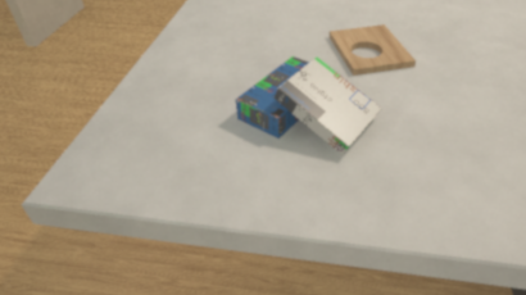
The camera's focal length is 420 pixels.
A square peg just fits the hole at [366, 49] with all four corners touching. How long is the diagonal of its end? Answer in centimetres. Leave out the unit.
4.0

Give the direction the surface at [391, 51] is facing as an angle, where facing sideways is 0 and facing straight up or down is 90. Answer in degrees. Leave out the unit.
90

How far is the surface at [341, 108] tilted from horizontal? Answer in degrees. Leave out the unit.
23

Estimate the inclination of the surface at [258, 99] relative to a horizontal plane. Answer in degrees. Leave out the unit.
0

